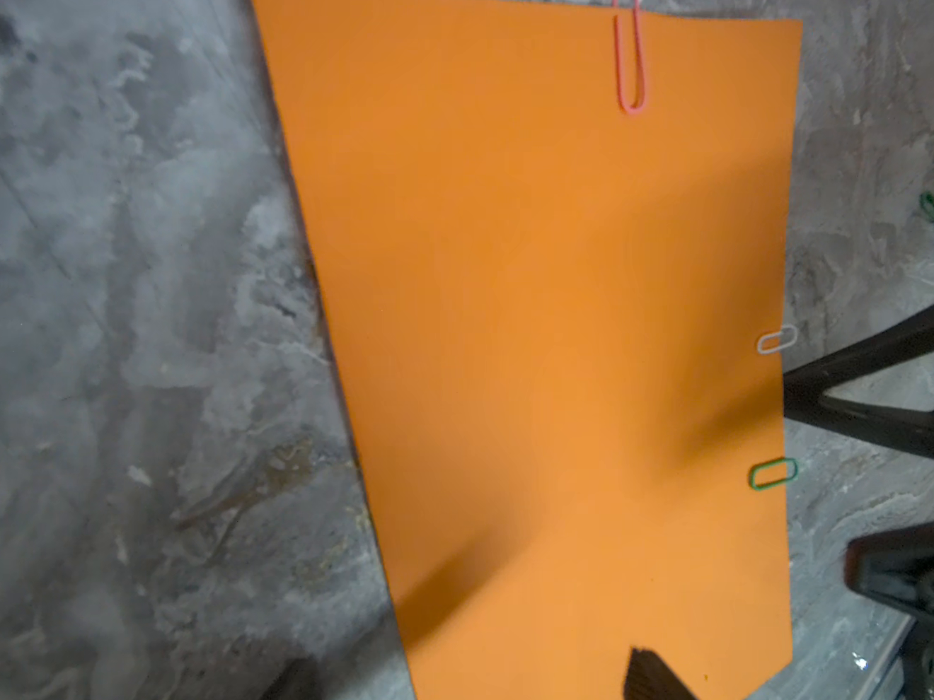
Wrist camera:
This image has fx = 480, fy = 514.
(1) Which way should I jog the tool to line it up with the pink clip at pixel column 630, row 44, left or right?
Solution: right
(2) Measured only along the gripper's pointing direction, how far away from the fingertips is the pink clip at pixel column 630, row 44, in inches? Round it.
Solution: 3 inches
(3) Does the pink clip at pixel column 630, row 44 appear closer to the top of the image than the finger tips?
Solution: yes
